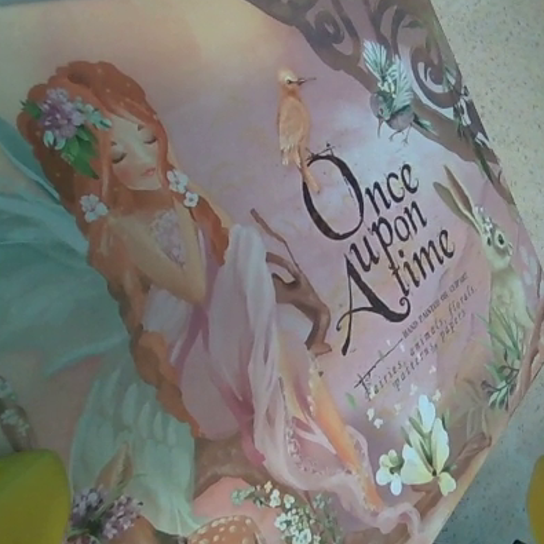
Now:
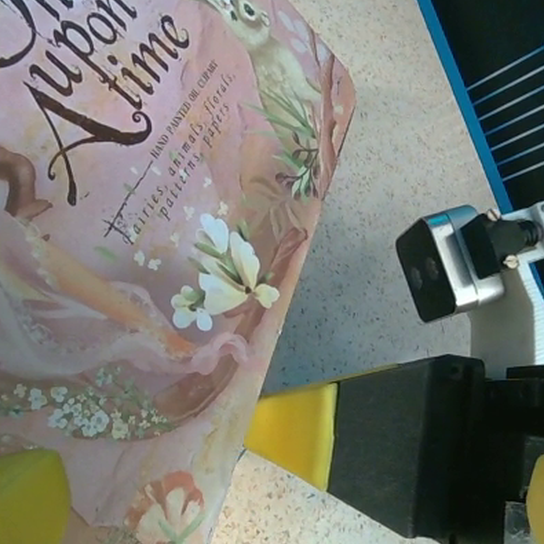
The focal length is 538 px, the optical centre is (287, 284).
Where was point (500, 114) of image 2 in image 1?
out of view
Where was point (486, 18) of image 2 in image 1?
out of view
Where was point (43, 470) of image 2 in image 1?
on the gripper
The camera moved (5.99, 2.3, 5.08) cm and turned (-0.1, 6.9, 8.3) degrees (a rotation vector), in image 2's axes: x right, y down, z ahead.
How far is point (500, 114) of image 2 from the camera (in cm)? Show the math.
Match in image 1: out of view, so can't triangulate
Estimated depth ≈ 59.3 cm
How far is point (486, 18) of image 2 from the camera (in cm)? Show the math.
Match in image 1: out of view, so can't triangulate
Estimated depth ≈ 57.8 cm
